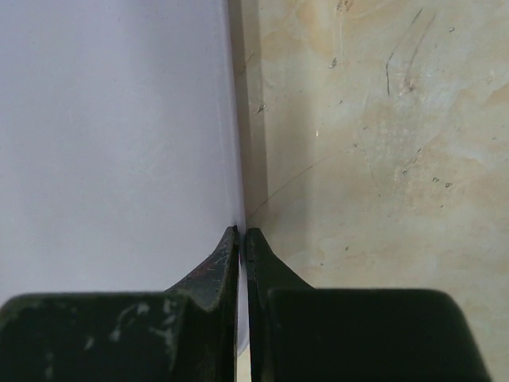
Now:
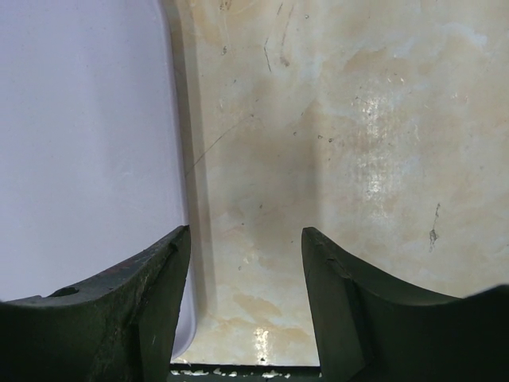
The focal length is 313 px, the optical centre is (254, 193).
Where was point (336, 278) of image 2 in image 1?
on the gripper
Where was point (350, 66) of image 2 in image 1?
[495, 98]
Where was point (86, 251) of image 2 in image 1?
[137, 271]
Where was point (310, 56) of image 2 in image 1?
[444, 81]
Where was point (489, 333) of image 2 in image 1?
on the gripper
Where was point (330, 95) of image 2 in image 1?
[460, 131]
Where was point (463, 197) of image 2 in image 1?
out of view
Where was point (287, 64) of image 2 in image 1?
[412, 88]
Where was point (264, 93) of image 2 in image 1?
[375, 120]
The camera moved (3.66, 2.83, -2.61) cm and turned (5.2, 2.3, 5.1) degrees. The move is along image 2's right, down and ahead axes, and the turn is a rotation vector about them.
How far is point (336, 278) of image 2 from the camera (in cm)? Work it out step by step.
In image 1: it moves with the camera, so can't triangulate
Depth ≈ 9.2 cm
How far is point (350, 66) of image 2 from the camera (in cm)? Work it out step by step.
In image 1: (495, 98)
Lens distortion: small
Without the rotation = (495, 98) rotated by (-5.2, -2.3, -5.1) degrees = (462, 111)
Parallax in x = 462 - 350 = 112 px
Pixels from centre = 462 - 254 = 208 px
Depth = (focal length * move right - pixels from centre * move ahead) / parallax = (313 * 3.66 - 208 * (-2.61)) / 112 = (1145.58 - (-542.88)) / 112 = 1688.46 / 112 = 15.1 cm
